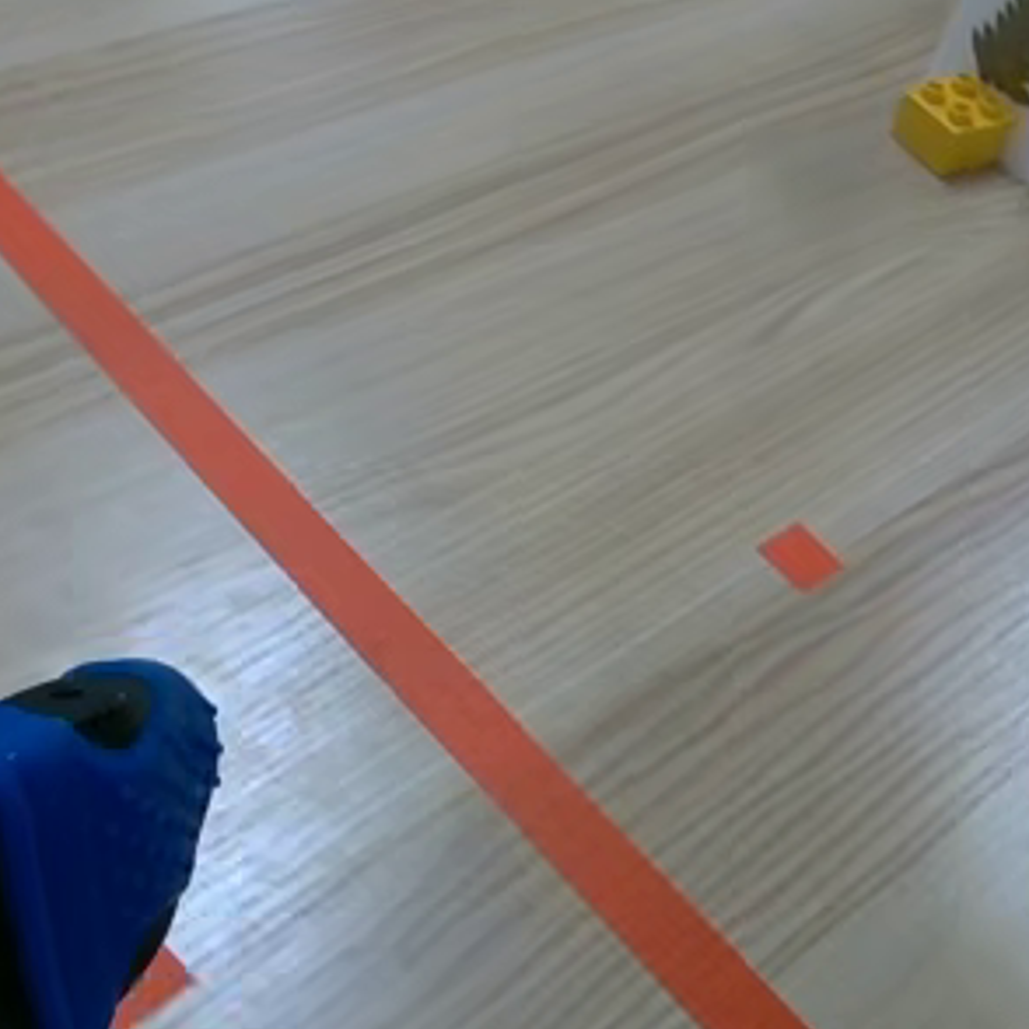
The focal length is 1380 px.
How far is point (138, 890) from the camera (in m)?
0.110
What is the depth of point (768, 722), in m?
0.356
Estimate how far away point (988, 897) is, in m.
0.334
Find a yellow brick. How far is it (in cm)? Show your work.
Position in the image: (960, 120)
Edges: (910, 92), (1000, 159)
Size in pixels = sqrt((1000 - 910)^2 + (159 - 92)^2) = 112 px
Physical size: about 4.4 cm
Distance from the camera = focal length * physical size / size in pixels = 1380 * 4.4 / 112 = 54.2 cm
